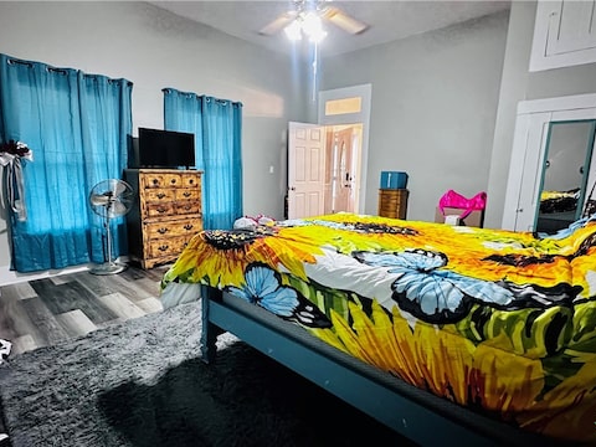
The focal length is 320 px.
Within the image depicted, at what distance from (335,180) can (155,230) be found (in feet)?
13.9

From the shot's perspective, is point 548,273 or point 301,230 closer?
point 548,273

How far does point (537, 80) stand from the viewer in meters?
3.00

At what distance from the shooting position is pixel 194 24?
156 inches

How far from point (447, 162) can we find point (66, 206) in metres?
4.39

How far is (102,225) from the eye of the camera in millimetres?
3433

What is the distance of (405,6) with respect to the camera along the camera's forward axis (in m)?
3.47

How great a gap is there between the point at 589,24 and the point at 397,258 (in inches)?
118

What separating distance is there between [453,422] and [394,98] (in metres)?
4.38

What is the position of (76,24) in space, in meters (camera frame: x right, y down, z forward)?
(-2.17, -1.95, 3.11)

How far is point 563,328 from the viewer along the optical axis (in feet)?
2.70

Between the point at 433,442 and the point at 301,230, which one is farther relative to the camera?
the point at 301,230

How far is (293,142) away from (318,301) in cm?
410

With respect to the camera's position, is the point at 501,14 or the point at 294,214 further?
the point at 294,214

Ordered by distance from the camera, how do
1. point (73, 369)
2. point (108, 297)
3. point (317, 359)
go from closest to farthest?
point (317, 359)
point (73, 369)
point (108, 297)

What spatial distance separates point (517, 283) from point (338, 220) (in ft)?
4.69

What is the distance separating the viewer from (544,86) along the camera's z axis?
2.96 metres

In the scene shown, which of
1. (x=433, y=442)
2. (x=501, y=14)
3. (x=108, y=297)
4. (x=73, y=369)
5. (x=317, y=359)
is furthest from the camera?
(x=501, y=14)

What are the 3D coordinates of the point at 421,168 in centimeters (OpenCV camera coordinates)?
(168, -76, 439)

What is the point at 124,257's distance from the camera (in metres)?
3.69

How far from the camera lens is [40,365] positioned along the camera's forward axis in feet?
5.83

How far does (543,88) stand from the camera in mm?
2971

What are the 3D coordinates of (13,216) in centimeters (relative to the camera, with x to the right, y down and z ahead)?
(-259, -6, 289)
